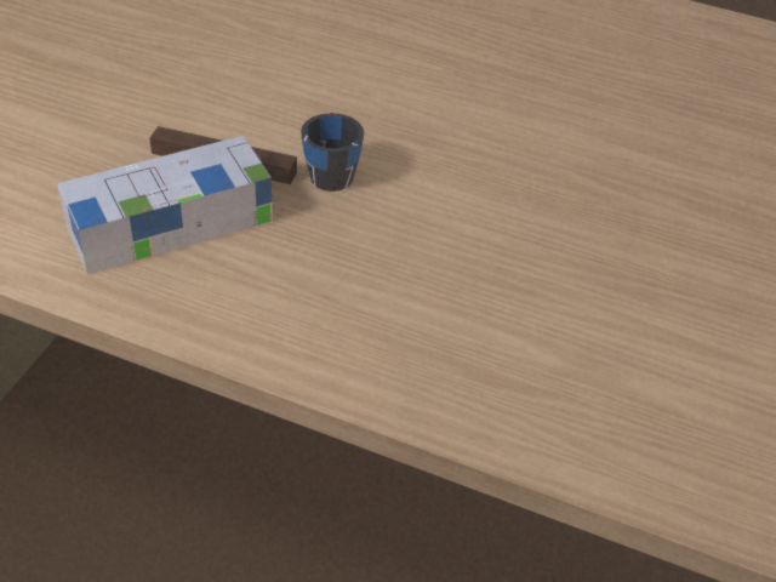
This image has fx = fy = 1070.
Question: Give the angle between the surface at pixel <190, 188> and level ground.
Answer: About 0°

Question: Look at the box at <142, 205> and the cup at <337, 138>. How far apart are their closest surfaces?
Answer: About 4.7 centimetres

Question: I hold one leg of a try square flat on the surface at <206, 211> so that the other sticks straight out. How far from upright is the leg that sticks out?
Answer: About 90°

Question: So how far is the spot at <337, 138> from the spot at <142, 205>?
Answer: About 21.1 centimetres

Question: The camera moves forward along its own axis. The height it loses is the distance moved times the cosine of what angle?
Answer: About 45°

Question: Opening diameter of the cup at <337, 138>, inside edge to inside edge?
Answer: About 4.9 centimetres

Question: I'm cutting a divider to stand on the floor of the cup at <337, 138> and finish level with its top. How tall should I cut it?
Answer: About 4.6 centimetres

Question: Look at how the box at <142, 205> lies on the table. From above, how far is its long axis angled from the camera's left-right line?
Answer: About 27°

